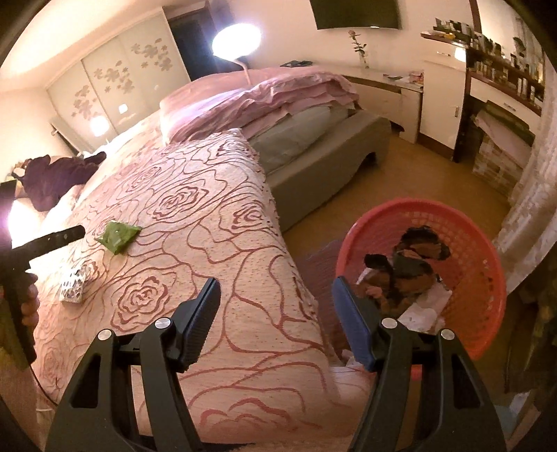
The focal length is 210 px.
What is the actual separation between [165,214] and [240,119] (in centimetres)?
58.0

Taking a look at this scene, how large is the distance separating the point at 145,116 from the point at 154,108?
0.191 meters

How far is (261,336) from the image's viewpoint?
0.129m

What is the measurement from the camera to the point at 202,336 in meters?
0.082

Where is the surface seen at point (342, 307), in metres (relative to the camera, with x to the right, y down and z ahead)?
(0.033, 0.039, 0.098)

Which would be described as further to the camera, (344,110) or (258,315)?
(344,110)

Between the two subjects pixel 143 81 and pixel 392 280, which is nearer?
pixel 392 280

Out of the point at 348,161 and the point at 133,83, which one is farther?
the point at 133,83

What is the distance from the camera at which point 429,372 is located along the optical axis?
51 mm

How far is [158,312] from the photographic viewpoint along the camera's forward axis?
15.5 centimetres

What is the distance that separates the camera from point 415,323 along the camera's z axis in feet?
0.566

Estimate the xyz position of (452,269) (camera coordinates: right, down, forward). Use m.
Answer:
(0.236, 0.054, 0.213)

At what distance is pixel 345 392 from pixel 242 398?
6.8 centimetres

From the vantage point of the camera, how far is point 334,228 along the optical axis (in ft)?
2.959

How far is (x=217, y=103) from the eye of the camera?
0.660m

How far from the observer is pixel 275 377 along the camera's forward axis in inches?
4.29

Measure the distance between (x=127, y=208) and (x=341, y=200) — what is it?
899 mm

